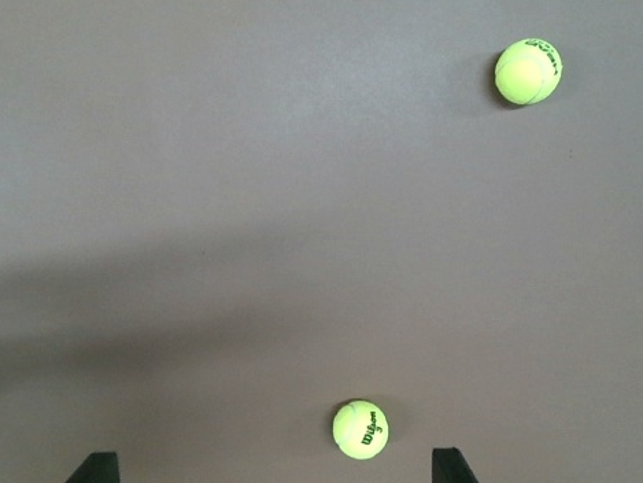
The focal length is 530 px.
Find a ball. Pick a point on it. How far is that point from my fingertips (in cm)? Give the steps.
Where the fingertips would meet: at (276, 457), depth ≈ 16.4 cm
Ball: at (529, 66), depth ≈ 55.3 cm
Forward = object depth - fingertip depth = 55.3 - 16.4 = 38.9 cm
Right of the fingertips ≈ 24.0 cm
Down from the fingertips ≈ -26.7 cm
Total distance = √(forward² + right² + down²) = √(38.9² + 24.0² + (-26.7)²) = 52.9 cm
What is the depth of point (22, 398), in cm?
66.7
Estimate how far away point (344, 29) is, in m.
0.582
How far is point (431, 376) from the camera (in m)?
0.678
